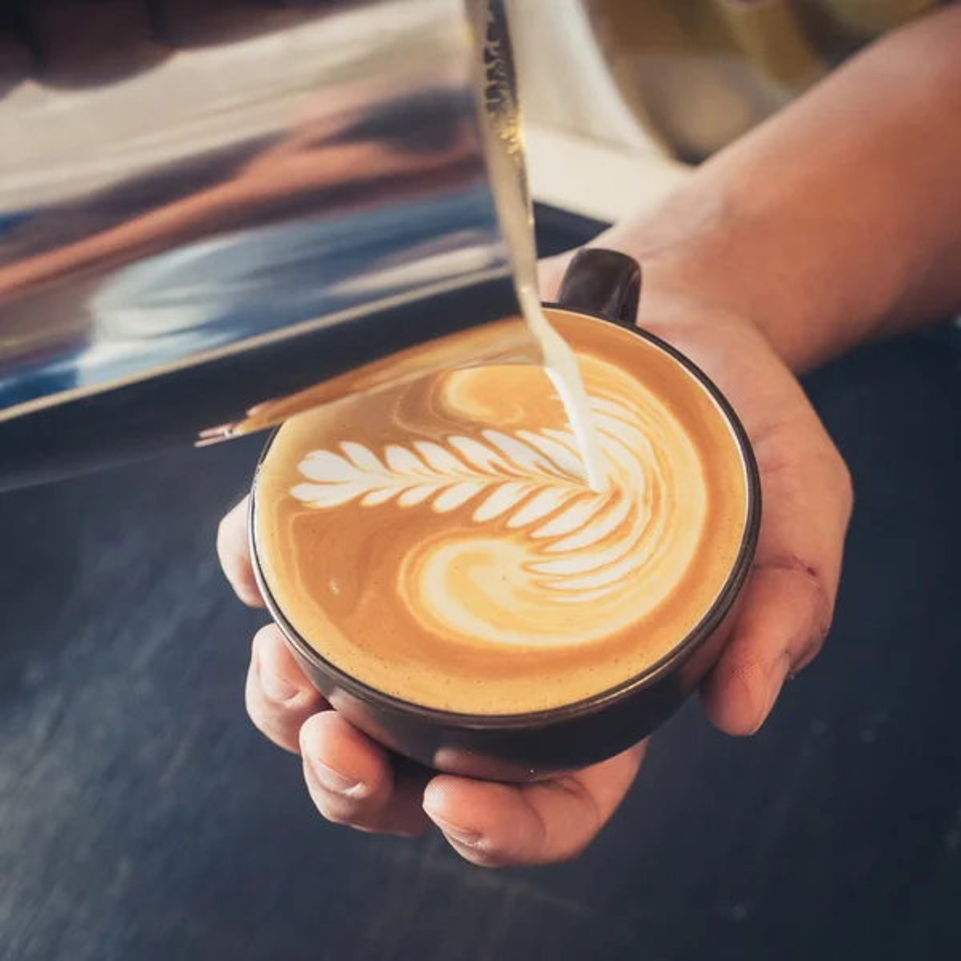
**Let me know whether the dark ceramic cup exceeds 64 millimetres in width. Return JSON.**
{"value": true}

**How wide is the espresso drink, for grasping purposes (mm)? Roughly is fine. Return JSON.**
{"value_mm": 99}

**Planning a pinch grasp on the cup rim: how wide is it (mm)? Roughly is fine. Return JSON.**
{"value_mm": 87}

